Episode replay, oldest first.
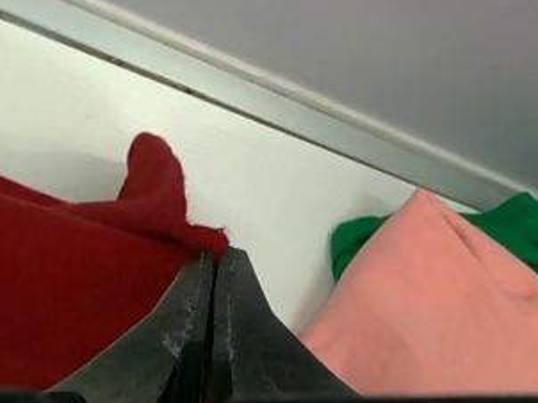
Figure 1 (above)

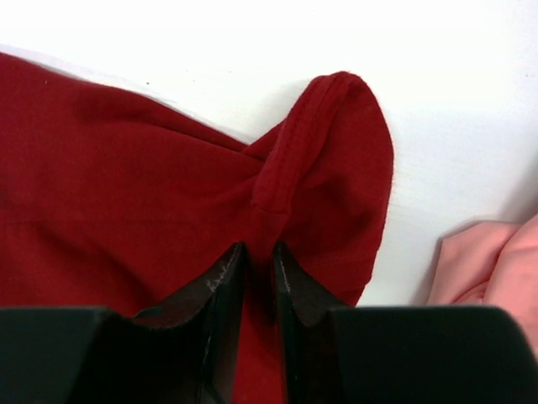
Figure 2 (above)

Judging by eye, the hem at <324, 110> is 5.5 inches from the camera.
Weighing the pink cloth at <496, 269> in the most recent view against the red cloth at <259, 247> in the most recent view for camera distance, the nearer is the red cloth.
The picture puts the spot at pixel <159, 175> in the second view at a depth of 6.3 inches.
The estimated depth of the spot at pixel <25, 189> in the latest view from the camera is 6.2 inches.
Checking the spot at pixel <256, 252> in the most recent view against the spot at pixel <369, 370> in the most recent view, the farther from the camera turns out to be the spot at pixel <256, 252> in the most recent view.
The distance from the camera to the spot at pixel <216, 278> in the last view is 3.9 inches.
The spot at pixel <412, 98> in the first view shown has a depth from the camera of 16.8 inches.
